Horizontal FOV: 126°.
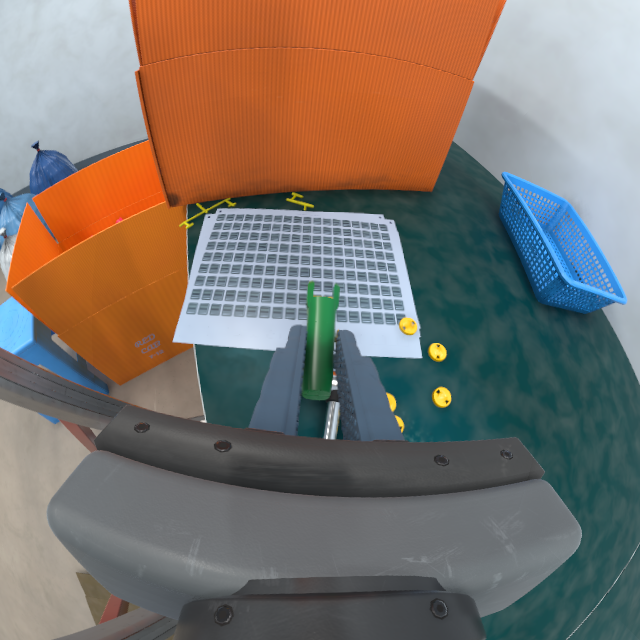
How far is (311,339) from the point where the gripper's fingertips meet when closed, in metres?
0.007

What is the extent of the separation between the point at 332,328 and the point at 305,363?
0.04 meters

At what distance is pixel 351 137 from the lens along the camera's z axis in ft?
1.36

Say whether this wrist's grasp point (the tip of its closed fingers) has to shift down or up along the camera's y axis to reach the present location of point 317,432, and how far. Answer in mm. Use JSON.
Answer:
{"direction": "down", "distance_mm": 99}

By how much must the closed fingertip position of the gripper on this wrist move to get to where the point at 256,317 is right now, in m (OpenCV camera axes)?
(-0.078, -0.020, 0.139)

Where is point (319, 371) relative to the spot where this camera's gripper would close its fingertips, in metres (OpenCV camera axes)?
(-0.001, 0.018, -0.013)

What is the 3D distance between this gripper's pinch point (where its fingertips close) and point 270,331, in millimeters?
145

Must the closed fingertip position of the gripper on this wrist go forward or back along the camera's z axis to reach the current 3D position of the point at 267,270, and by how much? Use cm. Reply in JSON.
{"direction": "forward", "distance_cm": 17.9}

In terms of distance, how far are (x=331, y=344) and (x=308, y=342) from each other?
0.02 meters

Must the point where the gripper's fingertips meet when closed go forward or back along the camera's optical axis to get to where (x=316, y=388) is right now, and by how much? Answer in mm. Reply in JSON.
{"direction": "back", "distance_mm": 20}

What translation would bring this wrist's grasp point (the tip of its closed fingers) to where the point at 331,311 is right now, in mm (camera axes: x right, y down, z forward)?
(8, -23, 16)

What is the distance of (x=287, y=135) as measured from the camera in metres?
0.39

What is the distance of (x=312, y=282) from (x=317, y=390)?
0.312ft

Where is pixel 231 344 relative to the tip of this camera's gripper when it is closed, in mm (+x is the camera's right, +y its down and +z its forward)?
(-103, 12, 118)

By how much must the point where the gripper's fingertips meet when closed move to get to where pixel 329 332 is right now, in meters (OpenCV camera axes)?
(0.006, -0.007, 0.005)

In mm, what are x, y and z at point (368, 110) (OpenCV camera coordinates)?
(77, -332, 373)

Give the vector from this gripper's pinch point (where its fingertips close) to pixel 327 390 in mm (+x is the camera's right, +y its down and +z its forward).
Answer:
(4, 30, -18)

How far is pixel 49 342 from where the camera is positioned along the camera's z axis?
66.8cm

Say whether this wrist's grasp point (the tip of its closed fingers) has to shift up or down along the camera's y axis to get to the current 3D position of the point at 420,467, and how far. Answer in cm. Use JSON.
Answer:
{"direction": "down", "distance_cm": 2.2}

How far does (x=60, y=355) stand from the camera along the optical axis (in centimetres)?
70.9
